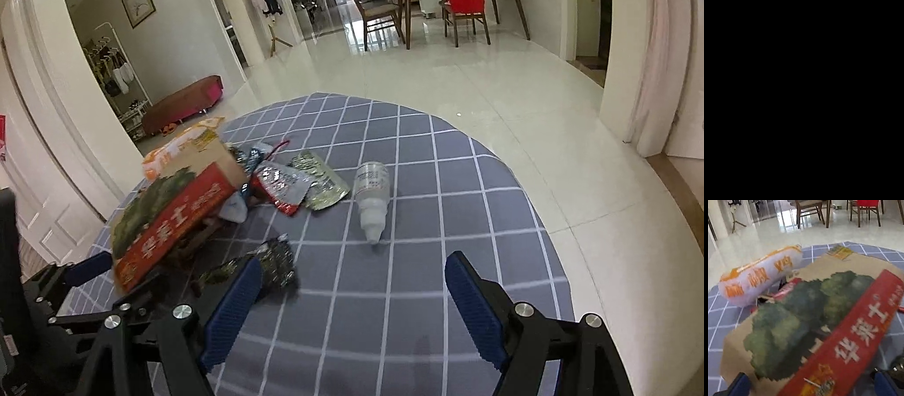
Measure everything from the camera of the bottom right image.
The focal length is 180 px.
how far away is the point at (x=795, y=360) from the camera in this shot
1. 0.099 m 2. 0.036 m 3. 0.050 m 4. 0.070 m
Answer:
1
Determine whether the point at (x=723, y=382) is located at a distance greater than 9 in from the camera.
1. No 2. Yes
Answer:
1
